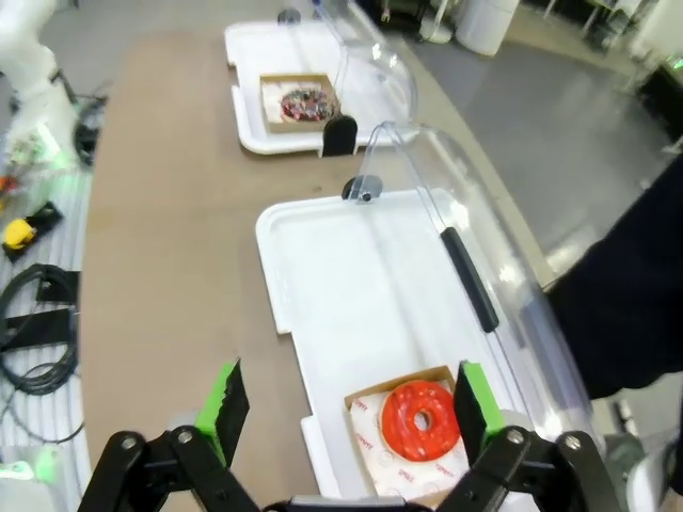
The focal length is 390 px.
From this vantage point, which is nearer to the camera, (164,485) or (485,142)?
(164,485)

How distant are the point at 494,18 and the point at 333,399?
10.615ft

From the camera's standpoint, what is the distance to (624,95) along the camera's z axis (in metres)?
3.33

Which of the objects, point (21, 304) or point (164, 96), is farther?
point (164, 96)

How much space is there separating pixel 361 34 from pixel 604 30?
565.8cm

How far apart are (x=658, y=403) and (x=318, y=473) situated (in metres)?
2.09

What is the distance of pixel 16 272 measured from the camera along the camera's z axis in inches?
21.78

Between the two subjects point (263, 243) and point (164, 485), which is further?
point (263, 243)

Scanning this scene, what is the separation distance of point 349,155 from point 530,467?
586mm

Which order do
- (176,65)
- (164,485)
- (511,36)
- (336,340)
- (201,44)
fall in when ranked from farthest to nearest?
(511,36), (201,44), (176,65), (336,340), (164,485)

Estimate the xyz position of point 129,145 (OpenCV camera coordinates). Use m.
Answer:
(-0.357, -0.202, 0.561)

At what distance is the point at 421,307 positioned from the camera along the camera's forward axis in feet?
1.62

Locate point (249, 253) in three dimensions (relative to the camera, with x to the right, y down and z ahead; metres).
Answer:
(-0.122, -0.016, 0.498)

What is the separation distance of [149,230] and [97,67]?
153.4 cm

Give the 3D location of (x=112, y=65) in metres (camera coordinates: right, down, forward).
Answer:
(-1.068, -0.931, 1.401)

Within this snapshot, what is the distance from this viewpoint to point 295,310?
461 mm

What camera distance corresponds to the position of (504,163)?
208.9cm

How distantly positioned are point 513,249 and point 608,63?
5.61 m

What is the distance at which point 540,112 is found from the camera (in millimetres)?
2509

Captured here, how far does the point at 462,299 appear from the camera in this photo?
51.0cm

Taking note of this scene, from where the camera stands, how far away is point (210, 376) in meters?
0.41

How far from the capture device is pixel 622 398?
1.44 meters

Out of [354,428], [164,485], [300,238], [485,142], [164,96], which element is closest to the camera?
[164,485]
